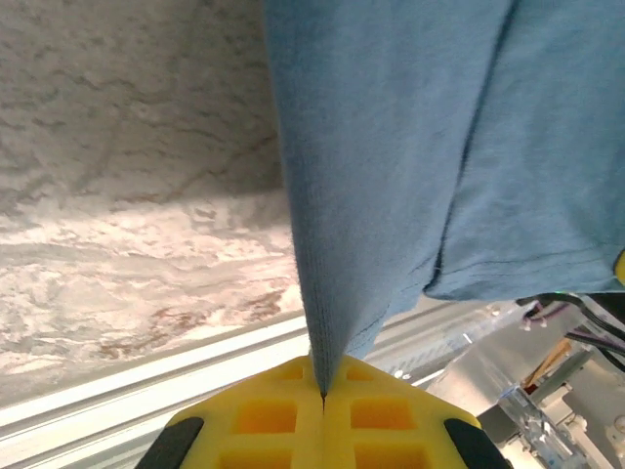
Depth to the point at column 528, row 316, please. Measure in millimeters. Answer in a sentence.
In this image, the depth of the point at column 528, row 316 is roughly 412mm.
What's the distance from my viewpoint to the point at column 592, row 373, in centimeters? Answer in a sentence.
In camera coordinates, the point at column 592, row 373 has a depth of 105.7cm.
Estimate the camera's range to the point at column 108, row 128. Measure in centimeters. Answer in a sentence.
From the lens, the point at column 108, row 128 is about 8.7cm away.
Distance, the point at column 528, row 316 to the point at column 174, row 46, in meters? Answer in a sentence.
The actual distance between the point at column 528, row 316 and the point at column 174, row 46 is close to 0.440m.
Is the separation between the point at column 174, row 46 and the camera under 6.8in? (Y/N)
Y.
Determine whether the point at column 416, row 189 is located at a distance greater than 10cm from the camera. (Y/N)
Y.
